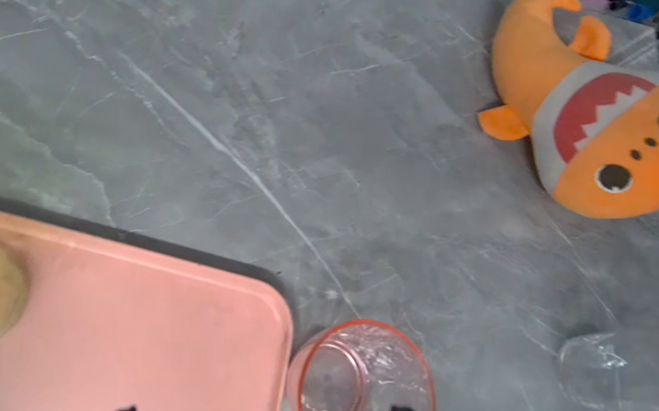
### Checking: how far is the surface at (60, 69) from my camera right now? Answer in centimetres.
It's about 35.8 centimetres away.

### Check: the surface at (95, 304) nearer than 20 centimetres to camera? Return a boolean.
False

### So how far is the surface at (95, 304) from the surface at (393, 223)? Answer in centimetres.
The distance is about 25.1 centimetres.

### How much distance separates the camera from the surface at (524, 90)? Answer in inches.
The depth is 18.0 inches.

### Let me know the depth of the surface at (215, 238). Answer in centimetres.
About 36.8 centimetres from the camera.

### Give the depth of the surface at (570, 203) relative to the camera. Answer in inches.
Depth: 17.3 inches.

